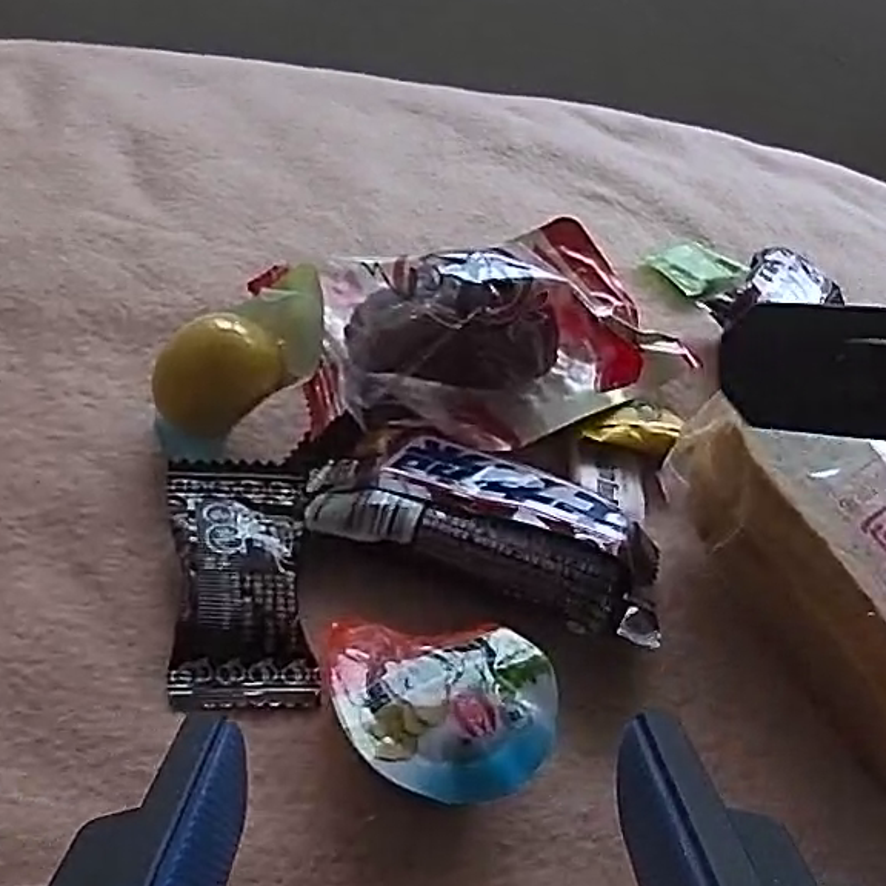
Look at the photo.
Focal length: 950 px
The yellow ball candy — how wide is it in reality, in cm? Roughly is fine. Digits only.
3
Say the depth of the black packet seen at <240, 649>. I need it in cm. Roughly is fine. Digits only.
17
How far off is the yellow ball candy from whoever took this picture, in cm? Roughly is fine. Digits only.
19
